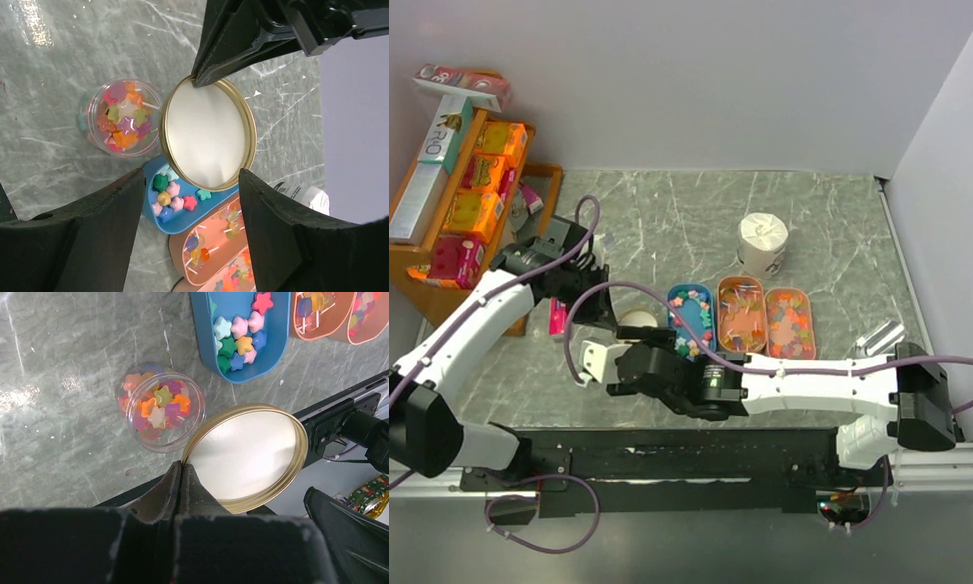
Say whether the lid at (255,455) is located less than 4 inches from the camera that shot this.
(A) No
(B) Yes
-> A
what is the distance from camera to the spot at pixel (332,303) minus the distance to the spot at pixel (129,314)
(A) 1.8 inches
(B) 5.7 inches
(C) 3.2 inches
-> C
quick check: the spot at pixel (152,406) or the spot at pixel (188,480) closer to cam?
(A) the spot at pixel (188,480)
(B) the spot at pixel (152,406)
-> A
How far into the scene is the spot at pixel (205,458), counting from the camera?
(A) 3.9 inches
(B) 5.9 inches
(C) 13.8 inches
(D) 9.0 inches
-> B
